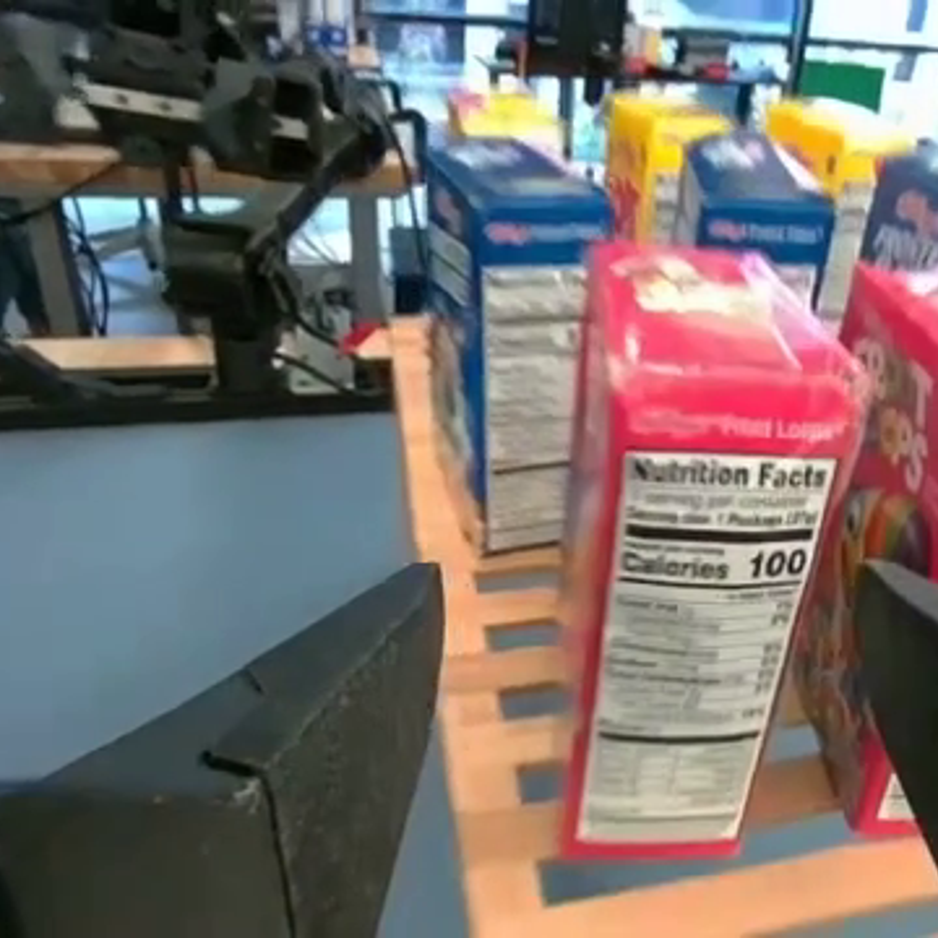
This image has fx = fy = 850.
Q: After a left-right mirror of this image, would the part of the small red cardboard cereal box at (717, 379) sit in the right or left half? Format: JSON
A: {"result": "left"}
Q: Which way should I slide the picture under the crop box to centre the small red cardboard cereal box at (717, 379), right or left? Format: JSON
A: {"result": "left"}
